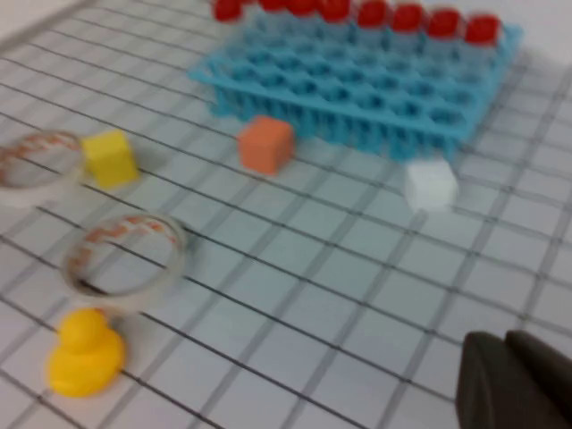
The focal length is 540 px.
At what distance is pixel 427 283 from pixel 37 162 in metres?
0.373

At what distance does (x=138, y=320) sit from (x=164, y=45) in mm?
409

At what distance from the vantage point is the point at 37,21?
74.8cm

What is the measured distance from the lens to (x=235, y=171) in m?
0.486

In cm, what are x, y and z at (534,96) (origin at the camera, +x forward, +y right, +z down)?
(53.3, 25.0, -12.2)

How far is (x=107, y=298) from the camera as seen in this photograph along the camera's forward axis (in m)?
0.380

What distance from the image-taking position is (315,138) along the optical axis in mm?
510

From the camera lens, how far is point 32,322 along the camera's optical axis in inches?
15.20

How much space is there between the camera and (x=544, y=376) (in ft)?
0.300

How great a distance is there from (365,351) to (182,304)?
0.132 m

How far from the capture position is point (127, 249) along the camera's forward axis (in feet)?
1.395

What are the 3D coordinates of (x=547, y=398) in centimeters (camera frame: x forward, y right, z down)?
(8.5, 4.2, 2.8)

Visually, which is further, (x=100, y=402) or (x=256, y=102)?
(x=256, y=102)

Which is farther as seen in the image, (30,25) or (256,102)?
(30,25)

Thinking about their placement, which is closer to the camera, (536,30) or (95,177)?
(95,177)

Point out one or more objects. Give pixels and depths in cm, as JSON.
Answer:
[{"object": "rack", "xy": [357, 88], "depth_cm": 47.4}, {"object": "yellow duck", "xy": [86, 353], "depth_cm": 33.4}]

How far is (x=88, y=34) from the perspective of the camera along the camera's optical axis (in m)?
0.704

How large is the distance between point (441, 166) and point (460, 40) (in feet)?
0.375
